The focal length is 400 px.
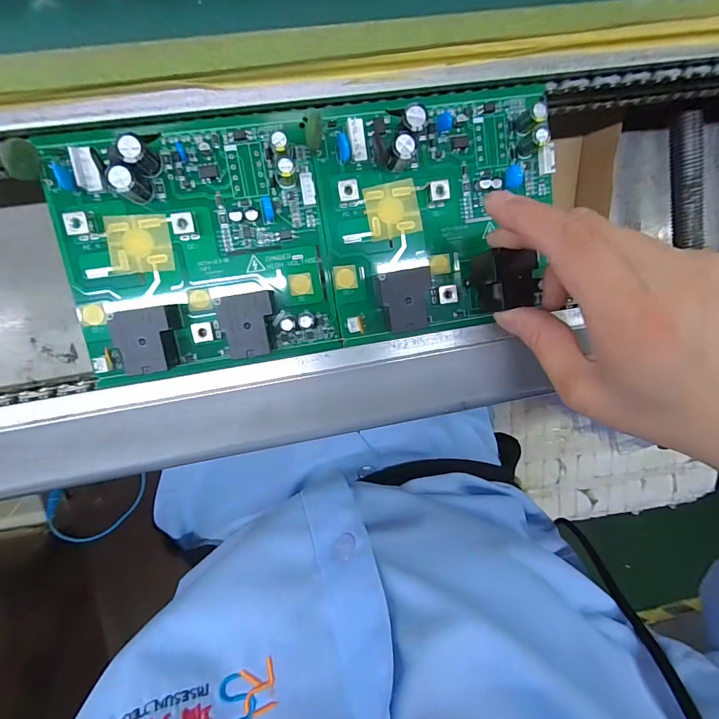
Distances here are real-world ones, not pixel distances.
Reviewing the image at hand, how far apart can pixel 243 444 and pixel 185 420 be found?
3.2 cm

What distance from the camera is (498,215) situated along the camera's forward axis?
0.168 m

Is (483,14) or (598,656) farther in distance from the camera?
(483,14)

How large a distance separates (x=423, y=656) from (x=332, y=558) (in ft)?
0.211

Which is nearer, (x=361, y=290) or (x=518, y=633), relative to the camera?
(x=518, y=633)

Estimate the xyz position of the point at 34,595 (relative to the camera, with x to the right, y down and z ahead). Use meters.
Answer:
(-0.298, 0.217, 0.366)

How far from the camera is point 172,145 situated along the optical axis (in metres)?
0.197

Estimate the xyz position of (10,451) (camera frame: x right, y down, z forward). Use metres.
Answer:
(-0.176, 0.046, 0.201)

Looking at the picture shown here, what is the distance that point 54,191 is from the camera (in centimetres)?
19.3

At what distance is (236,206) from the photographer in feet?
0.673

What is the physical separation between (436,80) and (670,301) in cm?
15.4

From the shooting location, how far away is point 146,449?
0.207 metres

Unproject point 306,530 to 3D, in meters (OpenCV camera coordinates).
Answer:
(-0.029, 0.093, 0.216)

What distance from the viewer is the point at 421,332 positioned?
22.5cm

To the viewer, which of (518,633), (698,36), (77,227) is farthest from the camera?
(698,36)

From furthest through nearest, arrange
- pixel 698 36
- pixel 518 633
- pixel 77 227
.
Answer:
pixel 698 36
pixel 77 227
pixel 518 633

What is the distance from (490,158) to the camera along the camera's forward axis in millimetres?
218

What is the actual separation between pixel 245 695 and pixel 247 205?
22.4 cm

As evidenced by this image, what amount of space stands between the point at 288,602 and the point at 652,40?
34.3 centimetres

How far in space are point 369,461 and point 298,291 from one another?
159 millimetres

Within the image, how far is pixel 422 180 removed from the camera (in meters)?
0.215

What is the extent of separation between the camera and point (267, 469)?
12.65 inches

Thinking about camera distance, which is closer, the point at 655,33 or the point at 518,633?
the point at 518,633
